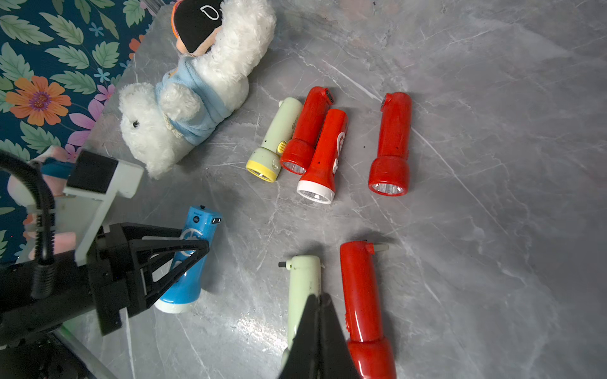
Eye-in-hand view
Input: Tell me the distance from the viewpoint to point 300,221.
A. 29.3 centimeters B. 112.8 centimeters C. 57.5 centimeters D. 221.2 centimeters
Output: A.
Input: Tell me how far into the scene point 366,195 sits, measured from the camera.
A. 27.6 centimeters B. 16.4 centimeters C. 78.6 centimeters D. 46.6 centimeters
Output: A.
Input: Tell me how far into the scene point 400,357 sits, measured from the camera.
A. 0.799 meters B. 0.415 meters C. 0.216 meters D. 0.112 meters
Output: C.
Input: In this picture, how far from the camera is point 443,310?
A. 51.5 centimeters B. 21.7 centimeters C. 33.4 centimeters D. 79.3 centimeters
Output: B.
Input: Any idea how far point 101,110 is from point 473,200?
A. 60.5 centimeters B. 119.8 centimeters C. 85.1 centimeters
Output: C.
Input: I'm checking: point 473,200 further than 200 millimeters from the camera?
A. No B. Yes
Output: B.
